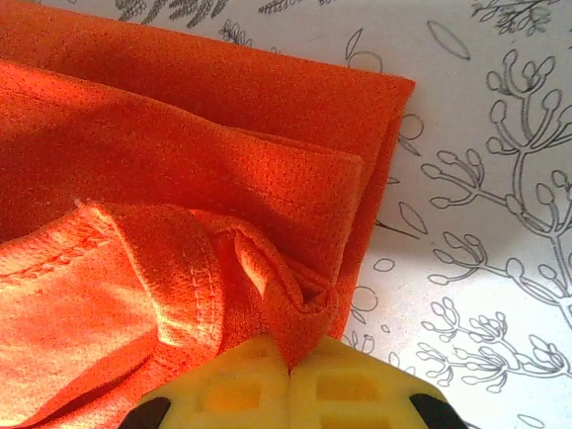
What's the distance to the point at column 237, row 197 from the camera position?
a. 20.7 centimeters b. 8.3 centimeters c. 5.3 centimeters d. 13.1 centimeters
b
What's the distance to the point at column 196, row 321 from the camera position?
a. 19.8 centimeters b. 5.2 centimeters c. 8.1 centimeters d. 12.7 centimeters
c
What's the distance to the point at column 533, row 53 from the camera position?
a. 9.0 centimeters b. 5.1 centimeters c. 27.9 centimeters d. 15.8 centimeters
a
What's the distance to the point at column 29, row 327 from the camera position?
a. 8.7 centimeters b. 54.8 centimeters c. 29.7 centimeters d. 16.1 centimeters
a
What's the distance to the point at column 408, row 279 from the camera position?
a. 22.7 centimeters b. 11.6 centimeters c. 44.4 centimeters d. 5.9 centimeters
b
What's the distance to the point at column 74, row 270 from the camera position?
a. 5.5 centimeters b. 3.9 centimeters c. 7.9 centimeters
c
